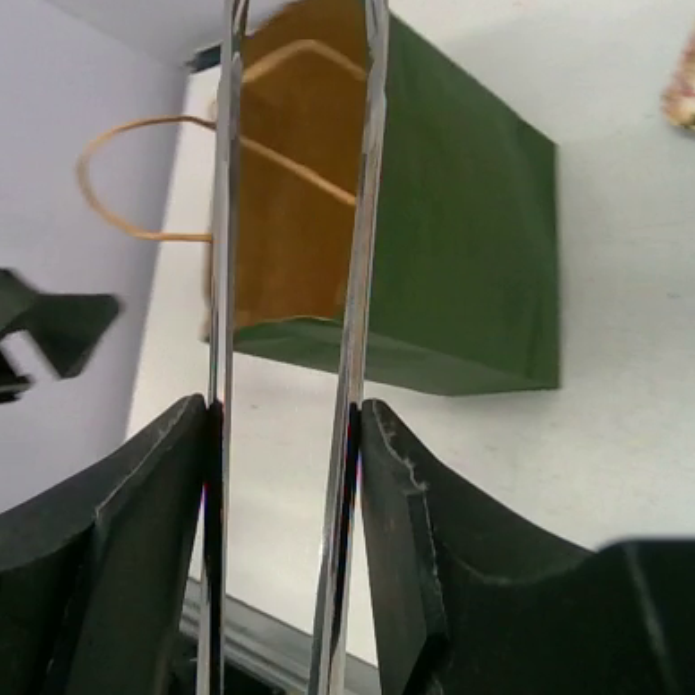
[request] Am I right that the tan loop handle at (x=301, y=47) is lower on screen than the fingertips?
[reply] no
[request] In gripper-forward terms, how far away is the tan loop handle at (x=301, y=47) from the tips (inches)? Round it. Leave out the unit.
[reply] 13
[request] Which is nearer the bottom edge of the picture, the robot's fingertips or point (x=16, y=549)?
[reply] point (x=16, y=549)
